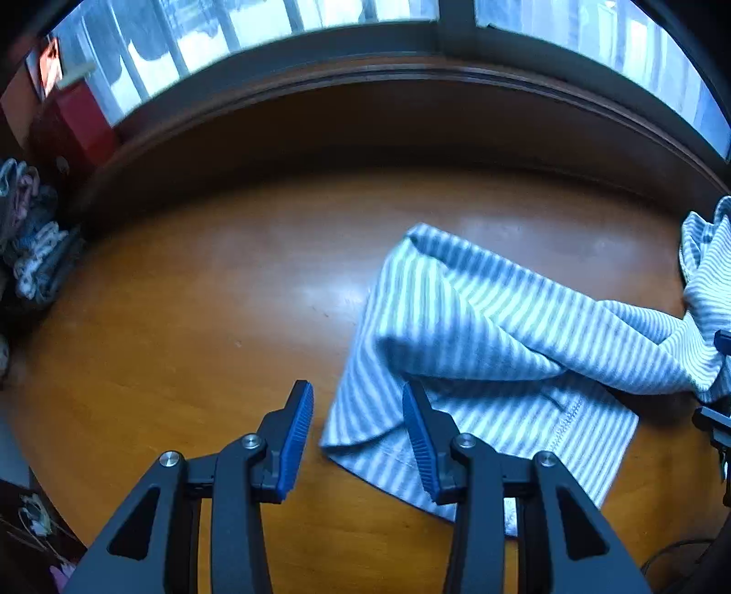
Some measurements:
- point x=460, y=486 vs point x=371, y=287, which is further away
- point x=371, y=287
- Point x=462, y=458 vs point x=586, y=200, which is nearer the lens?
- point x=462, y=458
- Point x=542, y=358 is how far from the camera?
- 100 mm
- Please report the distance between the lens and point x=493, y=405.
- 108 mm
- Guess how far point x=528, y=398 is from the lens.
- 105 mm
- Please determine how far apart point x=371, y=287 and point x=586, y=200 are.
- 188 mm
